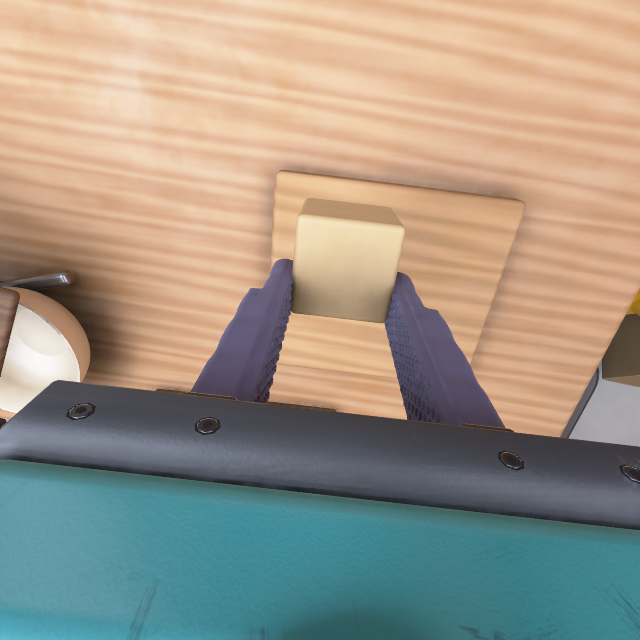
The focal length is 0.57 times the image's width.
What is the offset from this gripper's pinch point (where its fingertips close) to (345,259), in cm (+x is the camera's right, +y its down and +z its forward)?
(0.1, -1.0, -3.2)

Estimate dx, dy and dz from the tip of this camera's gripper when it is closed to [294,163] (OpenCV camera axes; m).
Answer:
(-0.032, -0.109, 0.099)

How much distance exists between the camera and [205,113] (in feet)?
0.960

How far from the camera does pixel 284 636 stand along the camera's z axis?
0.043m

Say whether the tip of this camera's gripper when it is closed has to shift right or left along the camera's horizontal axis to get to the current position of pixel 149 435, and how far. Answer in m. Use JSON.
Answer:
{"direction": "left", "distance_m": 0.042}

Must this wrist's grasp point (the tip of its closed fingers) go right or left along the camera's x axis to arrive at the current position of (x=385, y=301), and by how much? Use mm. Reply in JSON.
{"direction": "right", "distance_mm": 21}

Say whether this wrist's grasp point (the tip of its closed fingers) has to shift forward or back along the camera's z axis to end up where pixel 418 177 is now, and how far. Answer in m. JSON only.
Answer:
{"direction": "forward", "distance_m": 0.100}

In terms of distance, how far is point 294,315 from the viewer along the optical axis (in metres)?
0.346

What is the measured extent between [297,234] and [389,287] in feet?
0.165

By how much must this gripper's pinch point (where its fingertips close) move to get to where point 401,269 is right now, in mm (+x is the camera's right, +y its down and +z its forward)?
(59, -25, 115)

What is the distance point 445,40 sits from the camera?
26.6 cm

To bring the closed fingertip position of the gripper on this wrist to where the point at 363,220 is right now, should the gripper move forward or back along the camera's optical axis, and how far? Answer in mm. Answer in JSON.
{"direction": "back", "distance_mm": 37}

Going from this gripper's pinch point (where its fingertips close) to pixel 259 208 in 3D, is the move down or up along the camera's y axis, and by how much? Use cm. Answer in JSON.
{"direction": "up", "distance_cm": 7.7}

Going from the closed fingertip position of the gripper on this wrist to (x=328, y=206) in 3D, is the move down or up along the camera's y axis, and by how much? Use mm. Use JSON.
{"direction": "up", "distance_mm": 39}

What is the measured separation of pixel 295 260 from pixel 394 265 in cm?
4.6

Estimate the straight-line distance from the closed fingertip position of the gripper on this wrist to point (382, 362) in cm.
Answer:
17.6

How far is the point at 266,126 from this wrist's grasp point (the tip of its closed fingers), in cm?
16.8

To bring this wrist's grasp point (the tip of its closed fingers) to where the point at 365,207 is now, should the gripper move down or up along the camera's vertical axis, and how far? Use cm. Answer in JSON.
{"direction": "up", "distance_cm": 4.1}

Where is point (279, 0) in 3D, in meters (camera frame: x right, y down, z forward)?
(-0.028, -0.220, 0.260)

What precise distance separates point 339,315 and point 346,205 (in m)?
0.059
